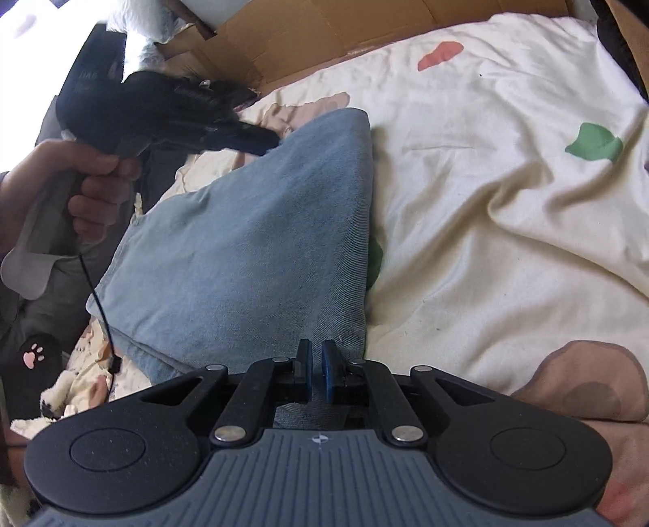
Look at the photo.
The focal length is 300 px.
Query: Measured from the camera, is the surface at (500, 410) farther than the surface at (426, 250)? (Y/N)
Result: N
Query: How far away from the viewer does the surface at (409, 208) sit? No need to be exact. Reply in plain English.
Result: Depth: 195 mm.
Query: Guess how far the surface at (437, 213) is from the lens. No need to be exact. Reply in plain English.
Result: I'd say 180 mm.
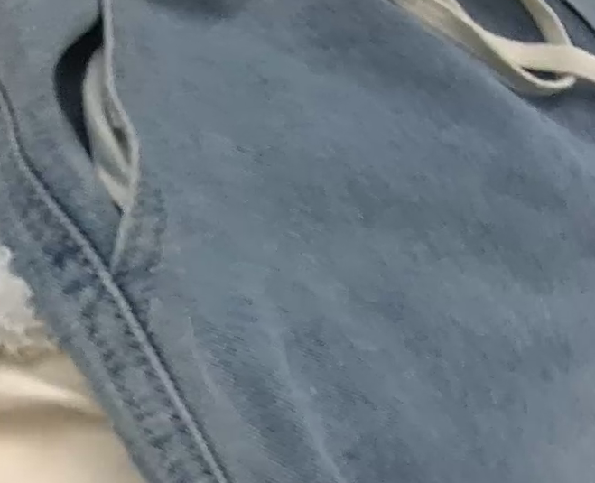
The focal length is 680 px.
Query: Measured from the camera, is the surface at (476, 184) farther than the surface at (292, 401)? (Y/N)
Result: Y
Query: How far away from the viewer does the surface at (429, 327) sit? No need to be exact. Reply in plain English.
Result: Depth: 191 mm.
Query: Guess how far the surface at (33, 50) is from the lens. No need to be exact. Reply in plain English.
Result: I'd say 154 mm.
